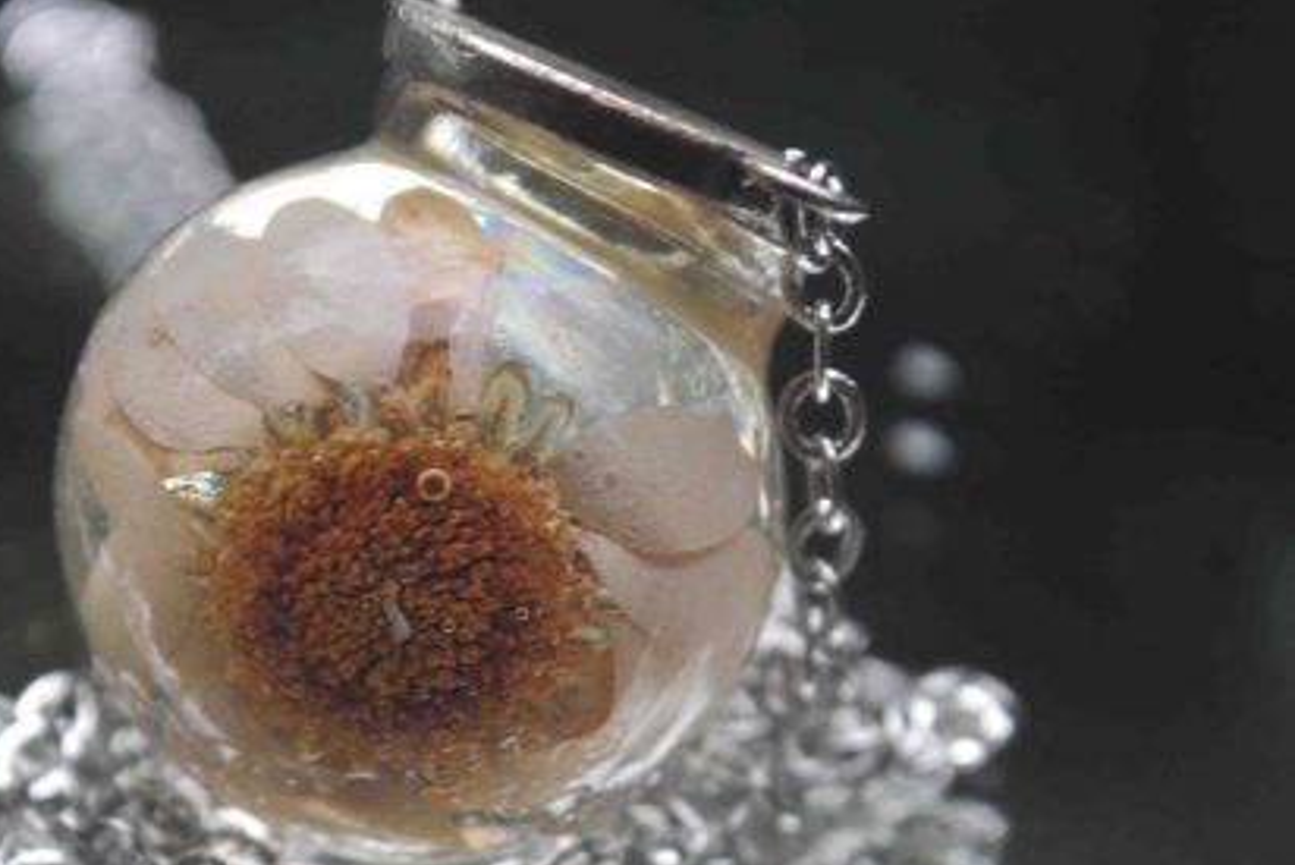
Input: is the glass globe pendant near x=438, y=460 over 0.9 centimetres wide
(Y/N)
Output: Y
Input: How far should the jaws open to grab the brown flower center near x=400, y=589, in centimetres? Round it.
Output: 1
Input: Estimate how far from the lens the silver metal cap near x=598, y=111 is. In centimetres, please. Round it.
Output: 14
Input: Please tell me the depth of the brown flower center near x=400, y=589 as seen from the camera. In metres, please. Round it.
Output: 0.14
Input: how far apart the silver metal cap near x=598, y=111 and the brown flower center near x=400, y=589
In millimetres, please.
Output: 14
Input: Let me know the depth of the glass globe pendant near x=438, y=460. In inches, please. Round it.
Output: 6
